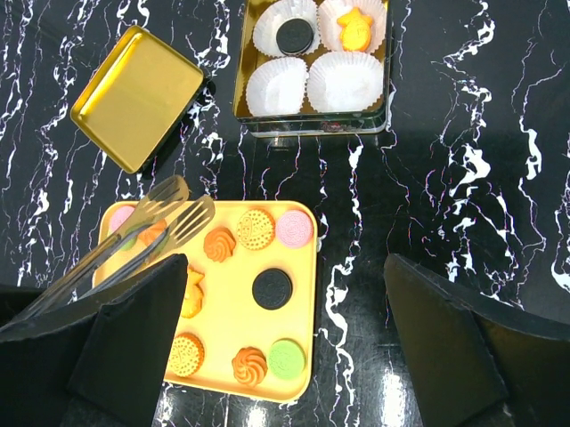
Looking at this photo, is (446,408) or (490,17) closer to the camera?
(446,408)

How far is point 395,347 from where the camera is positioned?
1.178 feet

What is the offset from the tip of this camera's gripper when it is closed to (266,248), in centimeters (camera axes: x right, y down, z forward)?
(-2.4, 1.8, 26.4)

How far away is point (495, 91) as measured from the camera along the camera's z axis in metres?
0.366

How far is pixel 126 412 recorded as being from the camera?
95 millimetres

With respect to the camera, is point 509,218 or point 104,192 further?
point 104,192

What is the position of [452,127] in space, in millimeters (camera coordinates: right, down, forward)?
(177, -97, 374)

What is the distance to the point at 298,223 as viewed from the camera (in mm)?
399

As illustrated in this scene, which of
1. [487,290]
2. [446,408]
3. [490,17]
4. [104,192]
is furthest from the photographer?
[104,192]

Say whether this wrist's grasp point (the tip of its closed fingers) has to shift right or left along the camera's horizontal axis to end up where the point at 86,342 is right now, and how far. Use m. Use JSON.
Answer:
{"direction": "left", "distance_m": 0.043}

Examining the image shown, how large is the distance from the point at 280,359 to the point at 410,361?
0.288 m

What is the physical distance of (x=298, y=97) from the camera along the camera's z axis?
0.405 meters

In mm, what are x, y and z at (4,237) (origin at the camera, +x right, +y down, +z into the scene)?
(-456, 32, 554)

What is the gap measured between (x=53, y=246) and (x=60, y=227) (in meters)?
0.031

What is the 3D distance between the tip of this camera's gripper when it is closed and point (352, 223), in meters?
0.253

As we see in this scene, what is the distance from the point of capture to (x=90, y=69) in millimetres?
552

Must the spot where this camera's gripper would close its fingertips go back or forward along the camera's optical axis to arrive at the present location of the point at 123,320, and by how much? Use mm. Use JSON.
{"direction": "back", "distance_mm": 56}

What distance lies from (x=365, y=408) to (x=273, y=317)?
0.442ft

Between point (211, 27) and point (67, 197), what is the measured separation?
33.3 centimetres

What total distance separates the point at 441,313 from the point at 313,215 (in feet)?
1.027

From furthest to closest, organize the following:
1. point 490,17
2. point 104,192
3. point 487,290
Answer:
point 104,192 > point 490,17 > point 487,290

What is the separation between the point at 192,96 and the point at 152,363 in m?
0.418

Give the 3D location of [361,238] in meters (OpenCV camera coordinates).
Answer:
(0.080, 0.024, 0.386)

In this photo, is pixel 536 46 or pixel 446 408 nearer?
pixel 446 408

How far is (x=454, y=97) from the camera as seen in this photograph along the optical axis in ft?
1.240

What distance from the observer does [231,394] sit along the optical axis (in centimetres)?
40.5

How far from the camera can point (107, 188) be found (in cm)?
50.5
